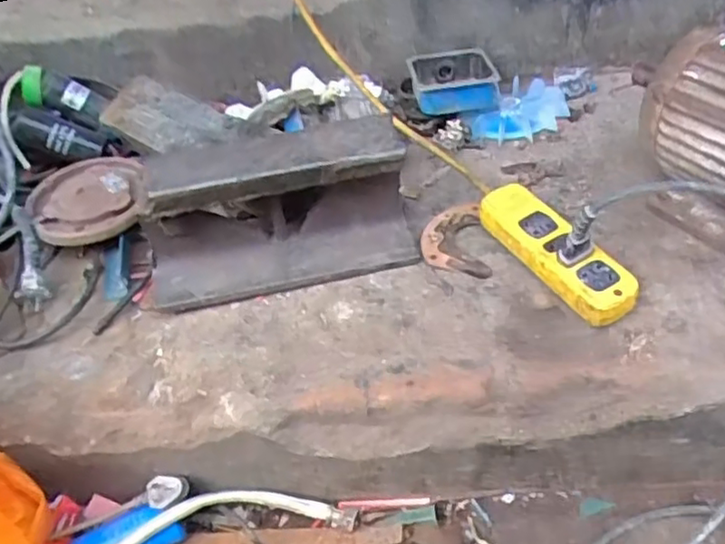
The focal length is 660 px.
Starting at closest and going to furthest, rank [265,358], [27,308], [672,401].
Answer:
[672,401] < [265,358] < [27,308]

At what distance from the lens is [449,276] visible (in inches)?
27.17

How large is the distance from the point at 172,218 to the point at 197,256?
0.057m

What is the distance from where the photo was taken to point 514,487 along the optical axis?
663 mm

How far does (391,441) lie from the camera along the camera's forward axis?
623 millimetres

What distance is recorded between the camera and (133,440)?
24.86 inches

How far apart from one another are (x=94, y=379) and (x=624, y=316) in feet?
1.698

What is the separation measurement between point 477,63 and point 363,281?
0.405m

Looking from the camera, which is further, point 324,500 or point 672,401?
point 324,500

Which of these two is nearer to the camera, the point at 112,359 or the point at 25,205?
the point at 112,359

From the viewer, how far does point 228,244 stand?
27.66 inches

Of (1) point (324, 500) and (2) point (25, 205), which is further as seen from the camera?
(2) point (25, 205)

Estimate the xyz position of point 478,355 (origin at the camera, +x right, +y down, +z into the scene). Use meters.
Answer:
(0.114, 0.082, 0.635)

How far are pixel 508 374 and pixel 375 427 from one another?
136 millimetres

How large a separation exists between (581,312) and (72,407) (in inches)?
19.68

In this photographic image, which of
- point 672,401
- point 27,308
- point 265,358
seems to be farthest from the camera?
point 27,308

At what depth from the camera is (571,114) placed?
869 mm

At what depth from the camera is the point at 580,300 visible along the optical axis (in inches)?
23.69

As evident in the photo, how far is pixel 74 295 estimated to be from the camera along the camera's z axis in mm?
733

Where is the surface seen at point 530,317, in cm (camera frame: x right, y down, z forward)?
(16.5, 4.5, 63.5)

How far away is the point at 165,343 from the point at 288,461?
0.571 ft

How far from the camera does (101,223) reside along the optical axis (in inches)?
30.04

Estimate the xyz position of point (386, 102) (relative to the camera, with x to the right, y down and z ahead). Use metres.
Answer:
(0.034, -0.238, 0.921)
